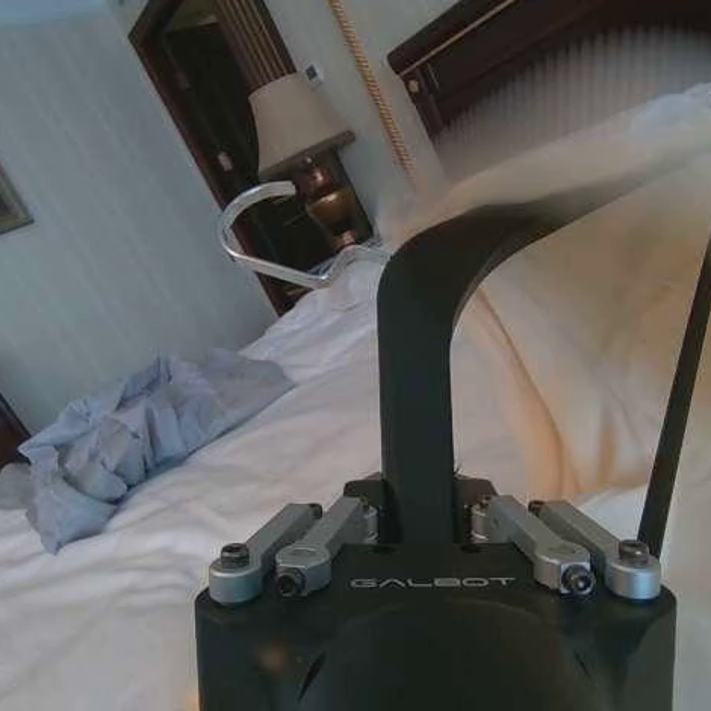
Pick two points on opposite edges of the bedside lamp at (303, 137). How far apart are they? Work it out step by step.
Physical span: about 58.2 cm
Endpoints: (293, 75), (318, 224)
Apparent span = sqrt((318 - 293)^2 + (224 - 75)^2) = 151 px
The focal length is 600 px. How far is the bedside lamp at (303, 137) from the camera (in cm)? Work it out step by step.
Distance = focal length * physical span / apparent span = 600 * 58.2 / 151 = 231.3 cm
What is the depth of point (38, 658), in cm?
46.1
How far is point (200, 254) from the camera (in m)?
3.494
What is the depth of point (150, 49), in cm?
327.4
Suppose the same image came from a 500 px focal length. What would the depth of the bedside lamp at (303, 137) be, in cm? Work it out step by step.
Distance = focal length * physical span / apparent span = 500 * 58.2 / 151 = 192.7 cm
